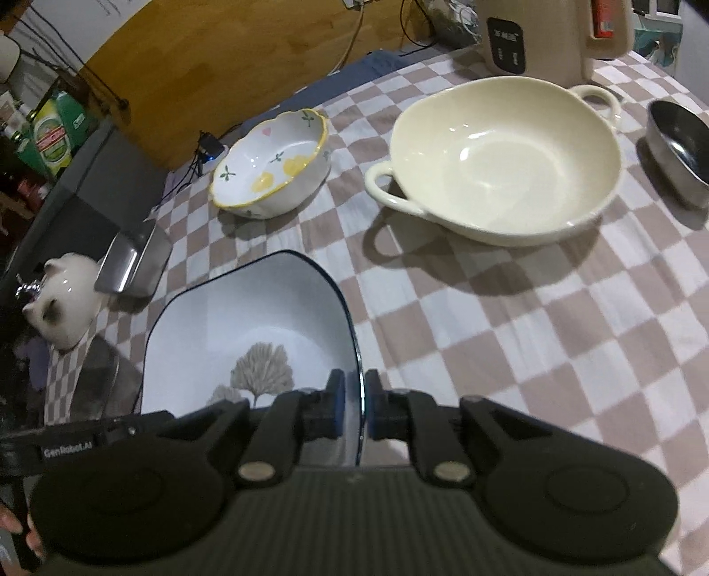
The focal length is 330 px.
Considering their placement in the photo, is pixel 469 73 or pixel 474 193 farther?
pixel 469 73

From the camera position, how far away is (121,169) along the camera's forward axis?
2.436ft

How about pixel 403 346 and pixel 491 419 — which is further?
pixel 403 346

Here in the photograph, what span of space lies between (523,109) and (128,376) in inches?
18.71

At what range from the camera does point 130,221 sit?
29.33 inches

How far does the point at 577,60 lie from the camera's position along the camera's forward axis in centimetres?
22.2

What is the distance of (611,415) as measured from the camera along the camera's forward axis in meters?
0.149

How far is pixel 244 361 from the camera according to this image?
207mm

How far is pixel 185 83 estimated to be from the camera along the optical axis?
74.2 centimetres

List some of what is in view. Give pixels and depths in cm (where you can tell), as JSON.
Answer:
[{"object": "white cat-shaped pot", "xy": [62, 301]}, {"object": "cream two-handled bowl", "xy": [505, 155], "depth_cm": 25.1}, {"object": "small steel bowl", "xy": [679, 146]}]

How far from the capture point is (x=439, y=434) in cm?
7.1

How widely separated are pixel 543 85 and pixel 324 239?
0.247m

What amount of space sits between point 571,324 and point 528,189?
118 millimetres

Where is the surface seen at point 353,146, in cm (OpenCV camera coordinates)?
(-0.1, -16.8, 33.0)

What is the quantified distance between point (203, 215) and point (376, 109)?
0.257 meters

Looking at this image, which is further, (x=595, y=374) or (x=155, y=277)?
(x=155, y=277)

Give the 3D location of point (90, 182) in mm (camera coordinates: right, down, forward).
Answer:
(-690, -311, 611)

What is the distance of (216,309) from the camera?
205 millimetres
